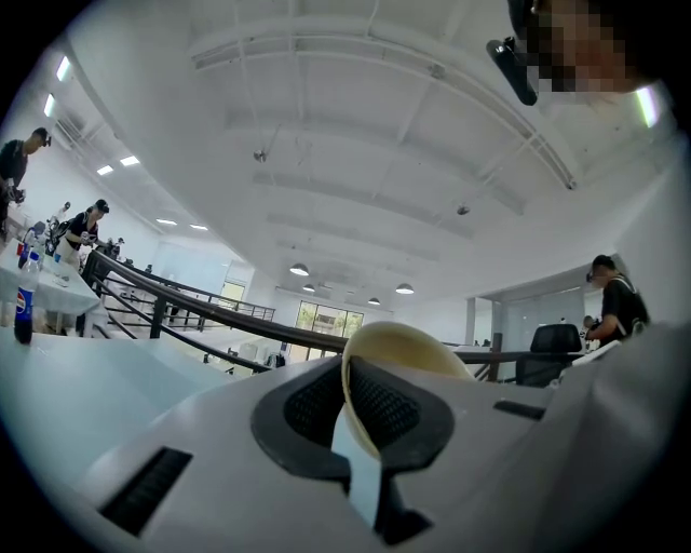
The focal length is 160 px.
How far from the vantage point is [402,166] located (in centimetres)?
248.8

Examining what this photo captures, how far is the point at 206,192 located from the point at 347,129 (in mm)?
2632

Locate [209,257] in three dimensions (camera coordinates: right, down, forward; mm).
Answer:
(-4793, -690, 4893)

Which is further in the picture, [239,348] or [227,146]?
[239,348]

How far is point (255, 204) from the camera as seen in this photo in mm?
3824

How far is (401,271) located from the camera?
6.00 m

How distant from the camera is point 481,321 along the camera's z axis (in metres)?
4.14

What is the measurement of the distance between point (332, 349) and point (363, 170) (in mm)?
3136

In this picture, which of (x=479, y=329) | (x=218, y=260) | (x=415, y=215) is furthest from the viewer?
(x=218, y=260)

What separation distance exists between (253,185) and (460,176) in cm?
441.1

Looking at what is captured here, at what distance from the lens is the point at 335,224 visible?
454.2cm

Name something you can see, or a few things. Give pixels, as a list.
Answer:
- bottle (24, 314)

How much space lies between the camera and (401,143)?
6.624 ft

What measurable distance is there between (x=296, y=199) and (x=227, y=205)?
5.365 ft

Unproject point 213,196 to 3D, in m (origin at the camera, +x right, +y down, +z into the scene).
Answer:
(-2.471, -1.531, 2.426)

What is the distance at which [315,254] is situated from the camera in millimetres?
5878

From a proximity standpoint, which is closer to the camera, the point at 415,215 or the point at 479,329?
the point at 415,215

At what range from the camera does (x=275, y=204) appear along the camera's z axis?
405.2 cm
